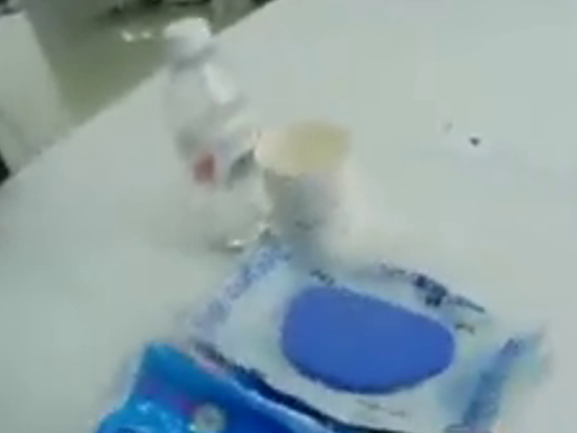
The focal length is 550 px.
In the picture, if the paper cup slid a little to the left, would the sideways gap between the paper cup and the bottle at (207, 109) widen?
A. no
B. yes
A. no
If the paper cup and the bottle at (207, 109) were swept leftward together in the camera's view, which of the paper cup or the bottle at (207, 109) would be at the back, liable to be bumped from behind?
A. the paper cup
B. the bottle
A. the paper cup
